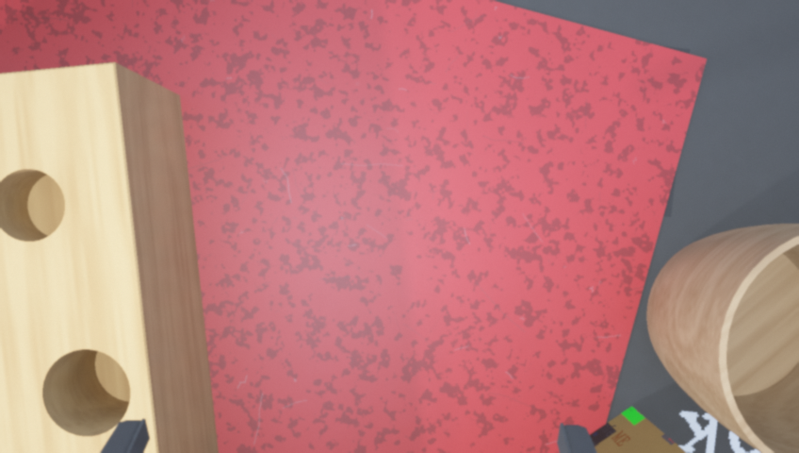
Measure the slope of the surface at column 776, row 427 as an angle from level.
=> 85°
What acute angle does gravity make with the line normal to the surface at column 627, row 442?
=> 90°
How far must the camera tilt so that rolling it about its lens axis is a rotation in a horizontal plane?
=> 2°
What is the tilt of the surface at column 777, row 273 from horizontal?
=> 0°
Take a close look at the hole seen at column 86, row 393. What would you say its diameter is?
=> 1.0 inches
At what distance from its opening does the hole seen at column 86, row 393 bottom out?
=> 1.3 inches
